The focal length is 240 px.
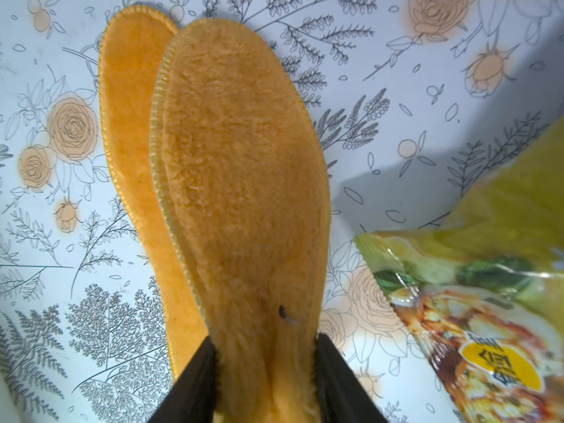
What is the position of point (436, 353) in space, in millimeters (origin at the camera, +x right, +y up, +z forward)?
(71, -61, 116)

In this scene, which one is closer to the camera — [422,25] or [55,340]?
[422,25]

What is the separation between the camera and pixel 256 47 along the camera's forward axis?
0.400 ft

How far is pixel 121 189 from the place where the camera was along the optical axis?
5.45 inches

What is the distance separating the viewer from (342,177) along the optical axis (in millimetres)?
134

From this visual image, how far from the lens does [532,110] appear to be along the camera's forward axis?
0.124m

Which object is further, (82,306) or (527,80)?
(82,306)

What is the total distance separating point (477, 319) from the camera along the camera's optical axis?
0.314 feet

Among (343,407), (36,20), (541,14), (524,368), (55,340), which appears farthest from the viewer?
(55,340)

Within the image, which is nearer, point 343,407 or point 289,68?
point 343,407

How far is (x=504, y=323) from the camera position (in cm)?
9.0

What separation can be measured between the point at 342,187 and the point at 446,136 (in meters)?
0.056

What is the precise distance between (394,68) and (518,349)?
0.123 meters

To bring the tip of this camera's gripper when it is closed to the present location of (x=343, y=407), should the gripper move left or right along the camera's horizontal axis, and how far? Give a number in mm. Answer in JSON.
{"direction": "right", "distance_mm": 24}

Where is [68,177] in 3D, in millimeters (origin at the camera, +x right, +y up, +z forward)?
(-146, 22, 150)

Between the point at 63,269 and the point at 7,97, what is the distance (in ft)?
0.382

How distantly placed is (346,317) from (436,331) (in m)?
0.044

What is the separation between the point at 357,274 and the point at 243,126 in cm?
9.8

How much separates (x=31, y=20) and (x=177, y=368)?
229 millimetres

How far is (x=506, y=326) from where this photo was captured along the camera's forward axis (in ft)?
0.297

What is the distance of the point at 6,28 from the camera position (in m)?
0.143

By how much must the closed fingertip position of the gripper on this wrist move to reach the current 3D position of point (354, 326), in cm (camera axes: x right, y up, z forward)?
(4.9, -1.1, 4.8)

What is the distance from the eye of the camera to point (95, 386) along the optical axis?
0.165 metres

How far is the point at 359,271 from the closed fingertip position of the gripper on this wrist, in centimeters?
7.0

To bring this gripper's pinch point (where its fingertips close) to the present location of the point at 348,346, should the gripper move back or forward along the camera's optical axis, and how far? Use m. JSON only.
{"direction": "forward", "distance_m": 0.049}

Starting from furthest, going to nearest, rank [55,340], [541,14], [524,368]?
[55,340]
[541,14]
[524,368]

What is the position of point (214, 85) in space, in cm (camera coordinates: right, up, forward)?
(-3.2, 5.5, 10.9)
